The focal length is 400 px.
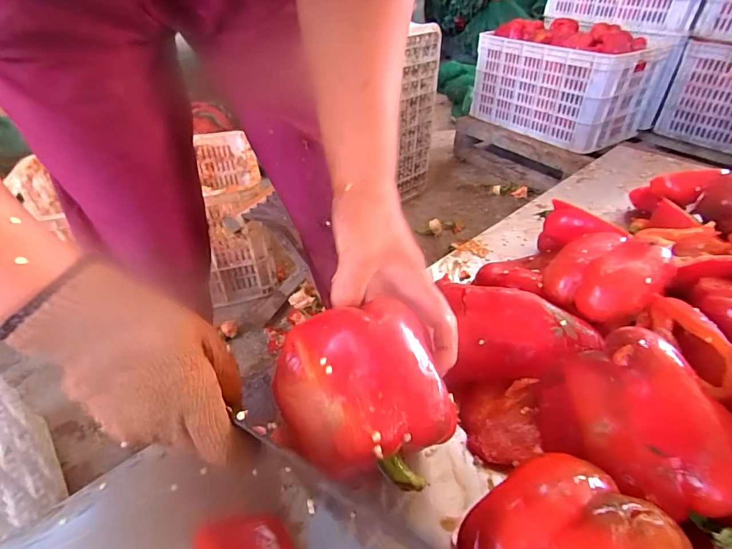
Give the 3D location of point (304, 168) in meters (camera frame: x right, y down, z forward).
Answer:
(-0.065, -0.113, 0.430)

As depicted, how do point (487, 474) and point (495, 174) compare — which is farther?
point (495, 174)

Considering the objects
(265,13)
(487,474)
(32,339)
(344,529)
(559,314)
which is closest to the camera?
(32,339)

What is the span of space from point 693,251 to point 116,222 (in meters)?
0.596

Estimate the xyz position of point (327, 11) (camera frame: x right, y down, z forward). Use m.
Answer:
(-0.027, -0.186, 0.286)

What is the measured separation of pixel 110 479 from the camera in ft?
0.949

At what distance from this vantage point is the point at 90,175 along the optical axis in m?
0.379

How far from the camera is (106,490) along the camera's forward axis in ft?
0.932

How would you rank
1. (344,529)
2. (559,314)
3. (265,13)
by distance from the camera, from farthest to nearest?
(265,13) > (559,314) > (344,529)

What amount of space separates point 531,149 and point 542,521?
57.85 inches

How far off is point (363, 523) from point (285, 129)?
1.157ft

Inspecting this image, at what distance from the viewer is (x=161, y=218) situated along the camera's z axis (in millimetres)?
411

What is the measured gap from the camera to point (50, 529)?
0.267 metres

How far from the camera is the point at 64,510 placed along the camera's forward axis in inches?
10.85

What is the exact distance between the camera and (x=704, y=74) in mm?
1317

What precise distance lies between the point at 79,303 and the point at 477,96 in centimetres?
164.4

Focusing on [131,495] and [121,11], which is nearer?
[131,495]

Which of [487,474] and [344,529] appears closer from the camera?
[344,529]

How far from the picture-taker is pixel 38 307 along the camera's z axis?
0.700 ft

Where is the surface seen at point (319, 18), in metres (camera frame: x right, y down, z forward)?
(-0.034, -0.184, 0.291)

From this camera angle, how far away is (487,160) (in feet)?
5.403

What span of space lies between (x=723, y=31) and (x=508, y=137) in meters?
0.675

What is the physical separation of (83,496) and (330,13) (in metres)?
0.380
